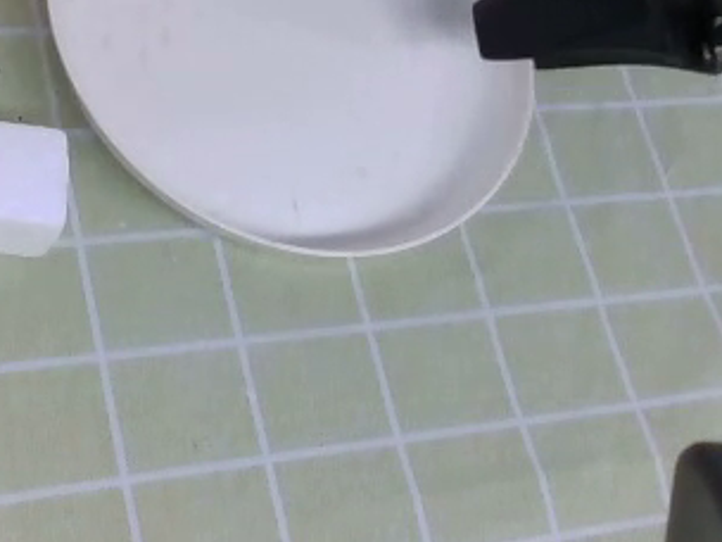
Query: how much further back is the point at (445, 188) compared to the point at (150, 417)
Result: ~8.7 cm.
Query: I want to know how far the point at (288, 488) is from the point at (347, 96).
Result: ~16.2 cm.
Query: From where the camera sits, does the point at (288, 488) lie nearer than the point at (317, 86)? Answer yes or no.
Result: Yes.
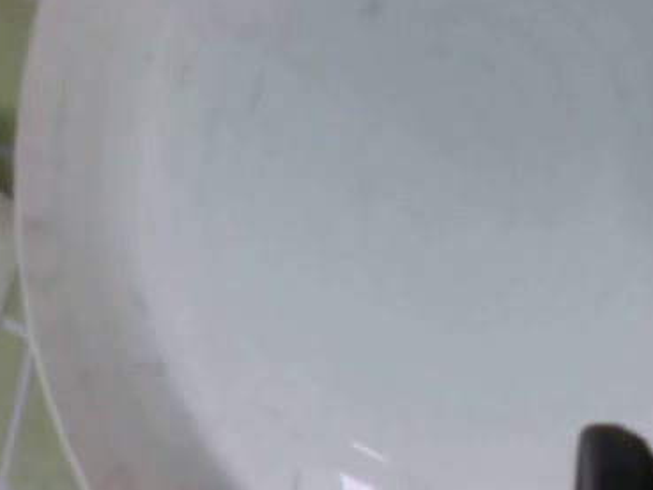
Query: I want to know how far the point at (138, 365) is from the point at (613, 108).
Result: ~11.2 cm.
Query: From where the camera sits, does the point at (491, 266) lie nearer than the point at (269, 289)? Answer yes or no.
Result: Yes.
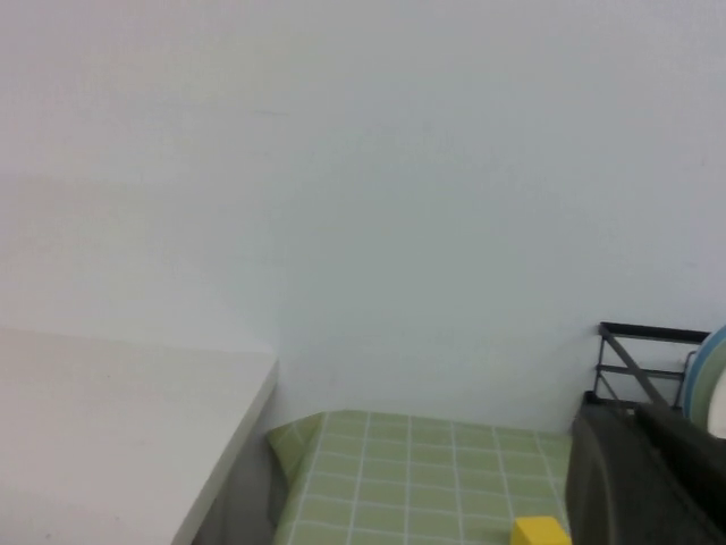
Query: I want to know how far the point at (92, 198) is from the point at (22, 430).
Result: ~31.2 cm.
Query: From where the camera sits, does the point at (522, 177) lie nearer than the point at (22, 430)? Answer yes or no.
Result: No.
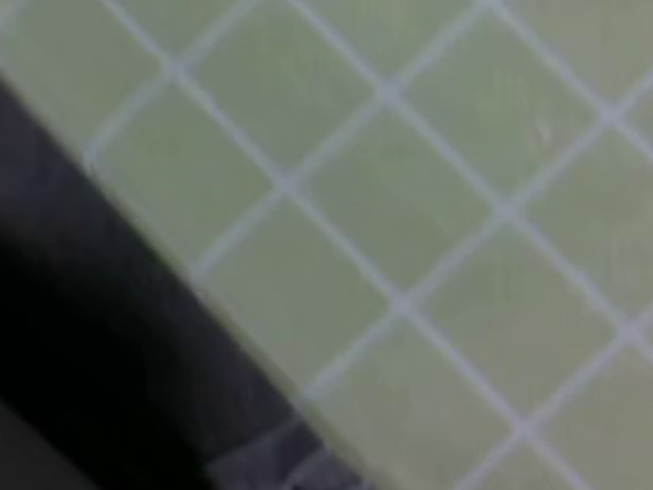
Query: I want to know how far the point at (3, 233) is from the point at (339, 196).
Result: ~73.6 cm.
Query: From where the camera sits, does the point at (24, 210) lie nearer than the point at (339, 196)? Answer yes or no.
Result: No.
